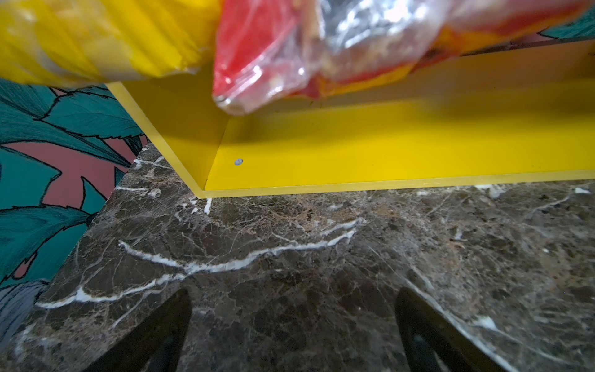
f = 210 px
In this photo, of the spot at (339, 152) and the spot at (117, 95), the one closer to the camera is the spot at (117, 95).
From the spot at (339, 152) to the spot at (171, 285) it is 19 cm.
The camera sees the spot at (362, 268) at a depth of 16 cm.
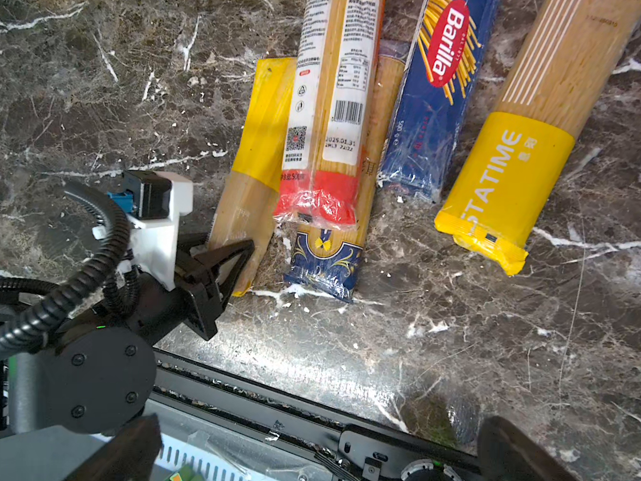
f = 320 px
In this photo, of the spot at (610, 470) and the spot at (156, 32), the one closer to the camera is the spot at (610, 470).
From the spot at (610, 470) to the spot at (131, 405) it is 41 cm.
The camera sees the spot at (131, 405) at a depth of 20 cm.
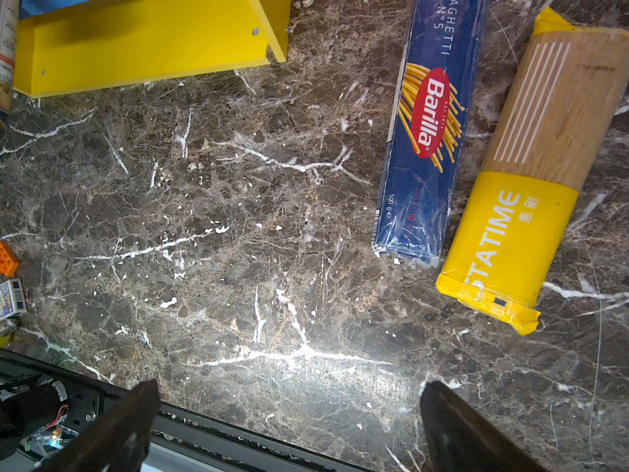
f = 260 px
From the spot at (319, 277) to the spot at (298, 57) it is 27 cm.
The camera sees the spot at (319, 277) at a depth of 33 cm.
